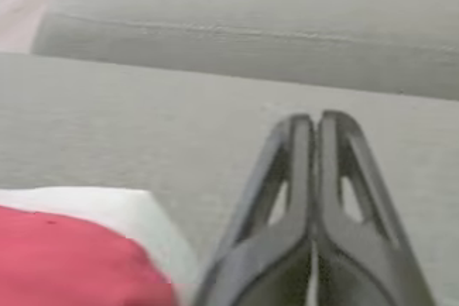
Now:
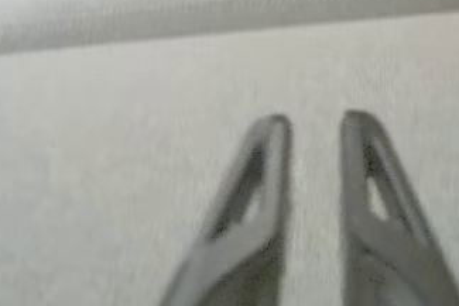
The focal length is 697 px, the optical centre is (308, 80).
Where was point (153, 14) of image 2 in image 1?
[232, 38]
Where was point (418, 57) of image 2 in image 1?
out of view
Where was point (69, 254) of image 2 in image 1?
out of view
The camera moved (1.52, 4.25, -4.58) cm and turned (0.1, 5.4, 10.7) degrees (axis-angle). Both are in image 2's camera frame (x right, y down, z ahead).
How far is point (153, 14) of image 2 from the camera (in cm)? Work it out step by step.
Match in image 1: (232, 38)
Lens distortion: small
Corrected for the turn = (232, 38) rotated by (-0.1, -5.4, -10.7) degrees = (159, 60)
Shift in y = 60 − 14 = 46 px
Pixels from centre = 60 − 80 = -20 px
Depth = (focal length × move down − pixels from centre × move ahead) ÷ shift = (697 × 4.25 − (-20) × (-4.58)) ÷ 46 = (2962.25 − 91.6) ÷ 46 = 2870.65 ÷ 46 = 62.4 cm
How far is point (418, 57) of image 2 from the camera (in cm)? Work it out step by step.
Match in image 1: out of view, so can't triangulate
Estimated depth ≈ 37.2 cm
